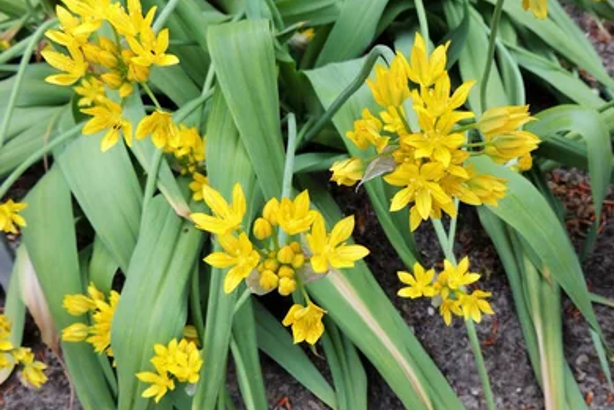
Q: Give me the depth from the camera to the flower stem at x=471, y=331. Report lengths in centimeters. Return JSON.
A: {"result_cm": 38.7}
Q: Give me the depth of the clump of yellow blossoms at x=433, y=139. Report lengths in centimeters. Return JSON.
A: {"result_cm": 27.6}
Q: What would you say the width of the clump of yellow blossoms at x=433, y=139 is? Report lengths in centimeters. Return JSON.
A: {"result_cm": 5.7}
